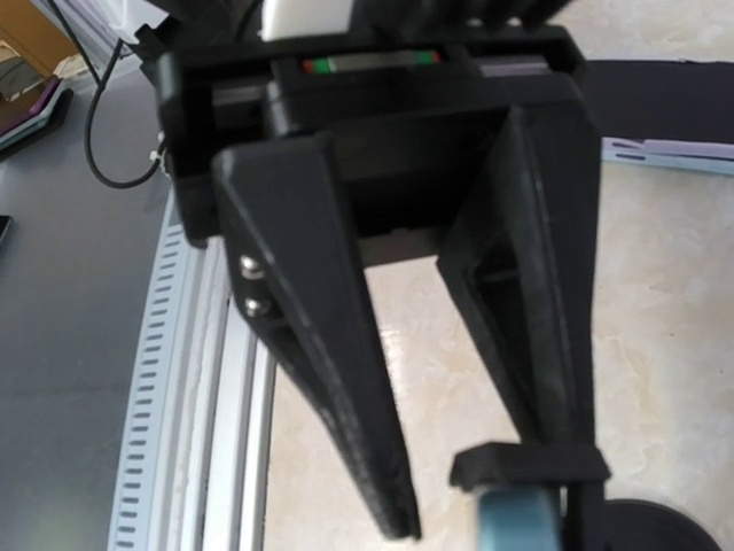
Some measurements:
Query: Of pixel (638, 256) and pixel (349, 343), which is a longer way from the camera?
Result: pixel (638, 256)
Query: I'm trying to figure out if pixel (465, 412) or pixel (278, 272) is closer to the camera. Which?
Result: pixel (278, 272)
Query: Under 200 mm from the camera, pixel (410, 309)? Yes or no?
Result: no
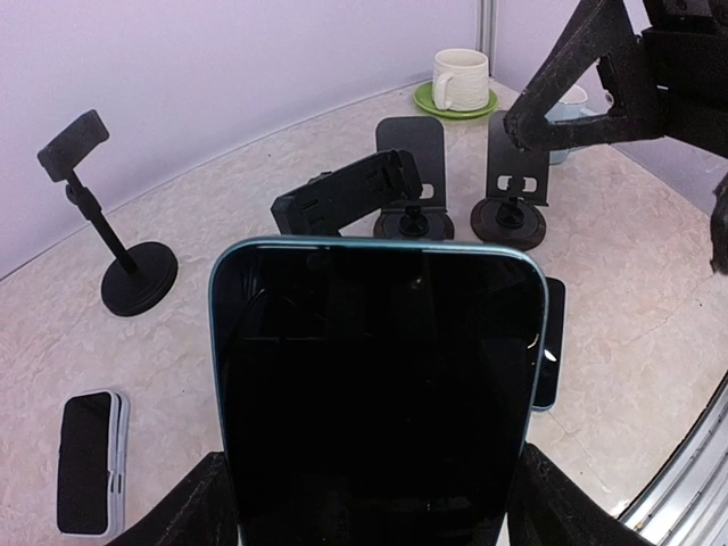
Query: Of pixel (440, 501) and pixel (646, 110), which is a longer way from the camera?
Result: pixel (646, 110)
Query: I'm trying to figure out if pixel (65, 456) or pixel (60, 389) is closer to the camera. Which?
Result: pixel (65, 456)
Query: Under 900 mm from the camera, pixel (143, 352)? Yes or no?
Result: yes
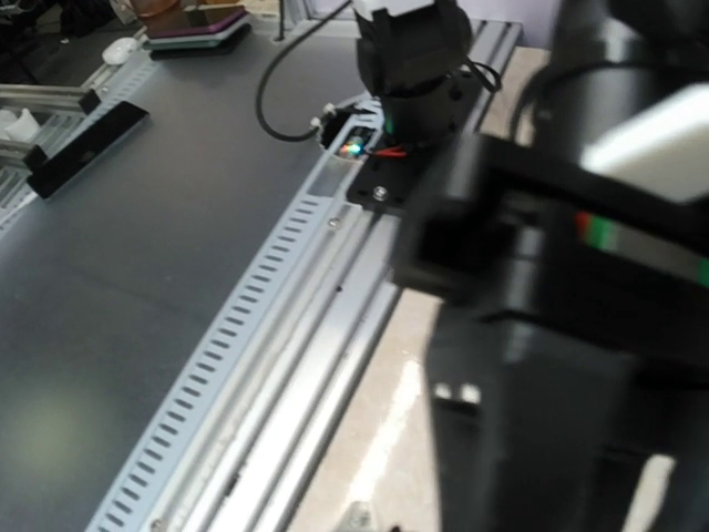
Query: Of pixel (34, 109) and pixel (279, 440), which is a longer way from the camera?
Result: pixel (34, 109)
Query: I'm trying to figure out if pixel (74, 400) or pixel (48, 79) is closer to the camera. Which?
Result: pixel (74, 400)
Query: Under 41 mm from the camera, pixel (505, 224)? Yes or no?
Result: no
